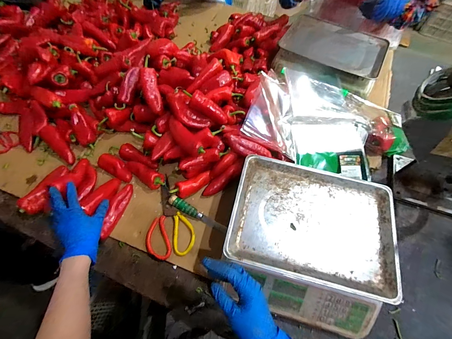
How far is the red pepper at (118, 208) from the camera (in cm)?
59.0
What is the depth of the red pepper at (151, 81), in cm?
62.0
